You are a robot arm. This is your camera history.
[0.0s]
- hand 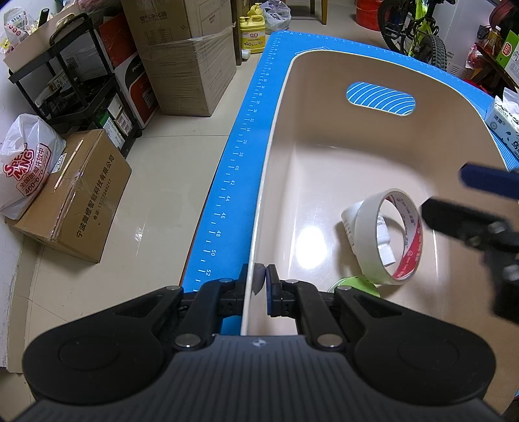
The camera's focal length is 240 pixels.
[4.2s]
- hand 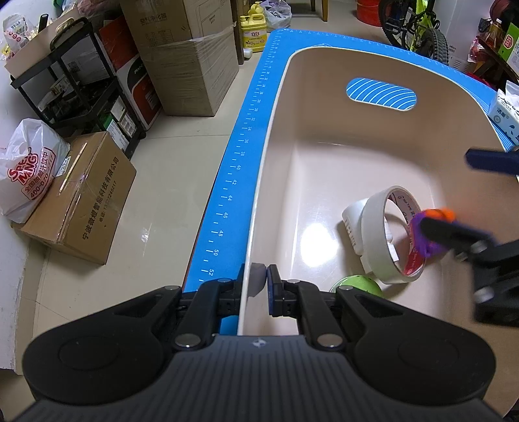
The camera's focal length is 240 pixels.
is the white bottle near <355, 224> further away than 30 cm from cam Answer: No
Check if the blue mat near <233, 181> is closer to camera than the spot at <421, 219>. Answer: No
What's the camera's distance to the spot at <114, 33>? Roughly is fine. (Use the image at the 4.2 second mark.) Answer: 55 cm, roughly.
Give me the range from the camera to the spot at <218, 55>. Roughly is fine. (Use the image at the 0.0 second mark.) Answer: Depth: 83 cm.
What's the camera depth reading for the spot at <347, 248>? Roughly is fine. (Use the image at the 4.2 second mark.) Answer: I'd estimate 22 cm.
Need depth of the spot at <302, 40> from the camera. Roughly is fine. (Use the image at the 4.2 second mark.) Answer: The camera is 40 cm from the spot at <302, 40>.
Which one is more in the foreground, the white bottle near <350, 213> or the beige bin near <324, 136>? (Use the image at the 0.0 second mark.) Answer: It looks like the white bottle is nearer.
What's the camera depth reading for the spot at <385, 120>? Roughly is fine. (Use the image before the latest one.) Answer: I'd say 23 cm.
